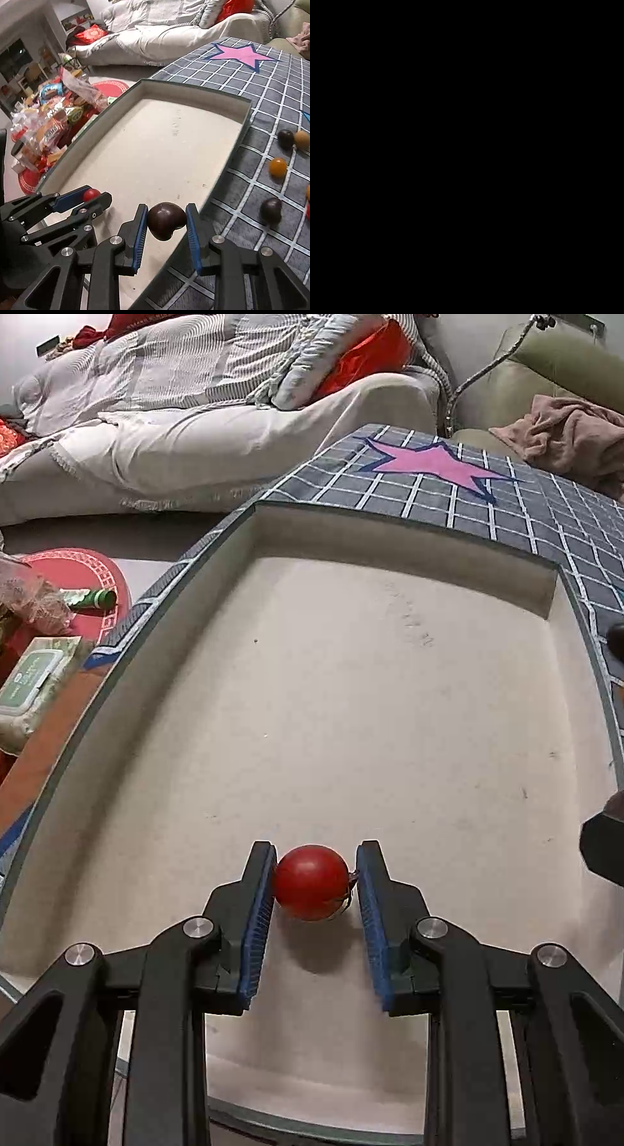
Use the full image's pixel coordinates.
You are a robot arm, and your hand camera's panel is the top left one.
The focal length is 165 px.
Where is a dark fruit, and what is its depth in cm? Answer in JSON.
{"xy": [166, 220], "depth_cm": 10.4}
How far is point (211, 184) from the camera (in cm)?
17.7
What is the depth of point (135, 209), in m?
0.181
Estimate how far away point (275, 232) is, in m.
0.133
